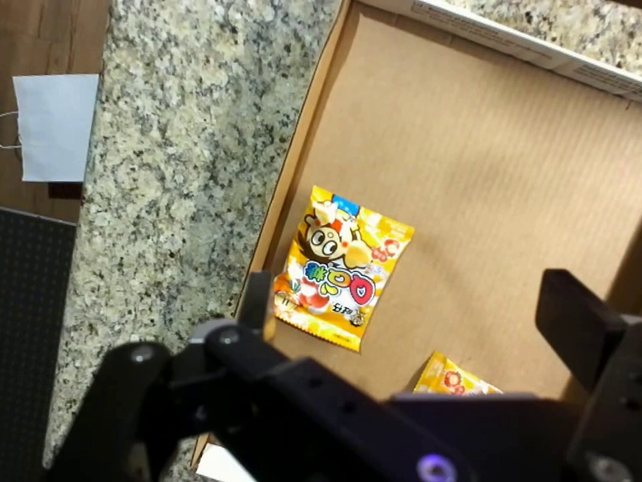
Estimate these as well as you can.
For this image, is pixel (204,74) less than 10 in away from the camera?
Answer:
No.
distance pixel (524,291) and pixel (57,327)
In inches, please.
Answer:
51.8
Please tell me the depth of pixel (484,423) as seen from the camera. In inches, please.
Answer:
3.5
Distance of pixel (221,72) from camera < 6.7 in?
Answer:
No.
which one closer to camera, pixel (57,327) or pixel (106,68)?
Answer:
pixel (106,68)
In this picture, how far from the camera is pixel (524,291), in inches?
Answer:
16.4
Camera-to-pixel (19,421) range, in inches?
Answer:
55.4
